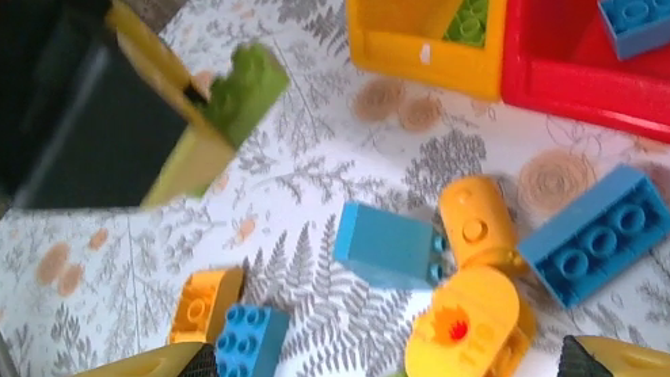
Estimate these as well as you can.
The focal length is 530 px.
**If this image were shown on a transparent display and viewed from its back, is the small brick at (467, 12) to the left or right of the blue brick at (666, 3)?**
Right

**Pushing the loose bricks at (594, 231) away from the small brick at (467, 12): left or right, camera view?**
Right

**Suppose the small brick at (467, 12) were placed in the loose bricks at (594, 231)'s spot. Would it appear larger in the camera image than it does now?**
Yes

